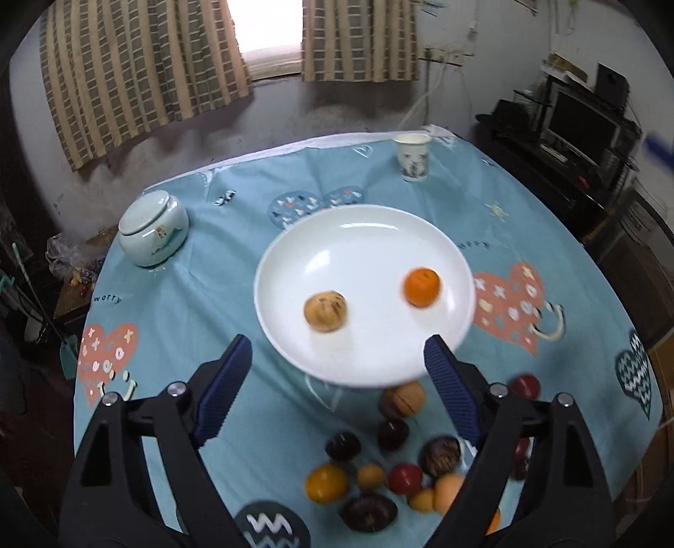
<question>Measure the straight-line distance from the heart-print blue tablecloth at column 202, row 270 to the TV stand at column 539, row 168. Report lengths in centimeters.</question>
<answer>121.4</answer>
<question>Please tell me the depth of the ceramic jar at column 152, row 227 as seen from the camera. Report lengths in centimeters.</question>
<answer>32.1</answer>
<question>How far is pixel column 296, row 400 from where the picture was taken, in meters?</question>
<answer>0.231</answer>
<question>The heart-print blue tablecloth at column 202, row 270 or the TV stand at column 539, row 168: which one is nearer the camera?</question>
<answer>heart-print blue tablecloth</answer>
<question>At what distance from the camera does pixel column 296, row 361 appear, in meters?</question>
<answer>0.228</answer>
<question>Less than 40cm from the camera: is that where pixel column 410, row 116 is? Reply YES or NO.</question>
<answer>NO</answer>
